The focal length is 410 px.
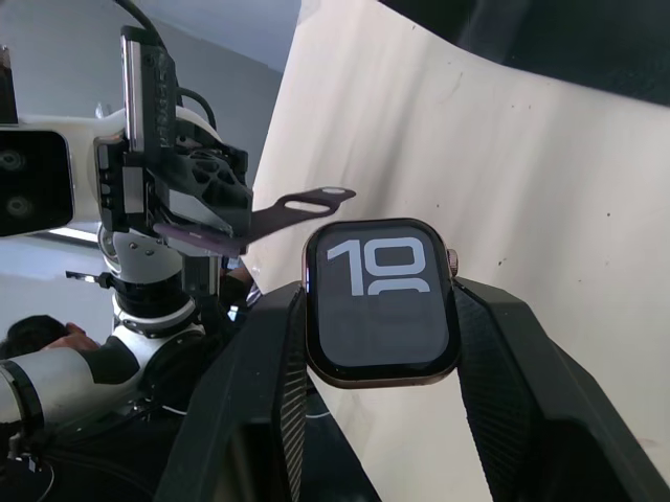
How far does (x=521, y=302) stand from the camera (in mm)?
79

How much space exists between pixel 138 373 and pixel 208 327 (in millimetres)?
69

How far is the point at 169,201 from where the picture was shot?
0.500 ft

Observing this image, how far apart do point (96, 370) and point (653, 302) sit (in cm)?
36.6

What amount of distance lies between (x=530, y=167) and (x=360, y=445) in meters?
0.193

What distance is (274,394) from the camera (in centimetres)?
6.2

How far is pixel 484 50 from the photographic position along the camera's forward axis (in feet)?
0.690

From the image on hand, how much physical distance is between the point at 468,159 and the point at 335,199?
0.088 meters

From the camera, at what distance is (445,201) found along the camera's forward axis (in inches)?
9.26

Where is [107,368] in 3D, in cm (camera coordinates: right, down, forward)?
(-18.6, 9.9, 33.5)

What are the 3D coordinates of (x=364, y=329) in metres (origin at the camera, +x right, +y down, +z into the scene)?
(0.007, 0.018, 0.089)

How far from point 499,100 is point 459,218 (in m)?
0.064

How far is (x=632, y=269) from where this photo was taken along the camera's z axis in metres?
0.136

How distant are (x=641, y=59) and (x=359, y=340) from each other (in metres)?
0.148

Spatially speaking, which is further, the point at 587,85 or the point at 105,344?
the point at 105,344

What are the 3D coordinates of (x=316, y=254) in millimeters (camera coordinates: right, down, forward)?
(-4, 1, 100)

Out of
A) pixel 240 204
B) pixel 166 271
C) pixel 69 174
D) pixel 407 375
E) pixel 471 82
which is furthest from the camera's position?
pixel 166 271

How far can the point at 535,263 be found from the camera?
171 millimetres

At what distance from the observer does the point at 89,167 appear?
182 mm

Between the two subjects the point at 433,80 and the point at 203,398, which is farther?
the point at 433,80

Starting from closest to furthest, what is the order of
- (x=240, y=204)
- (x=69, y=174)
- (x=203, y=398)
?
(x=203, y=398)
(x=240, y=204)
(x=69, y=174)

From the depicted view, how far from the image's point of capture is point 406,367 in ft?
0.279
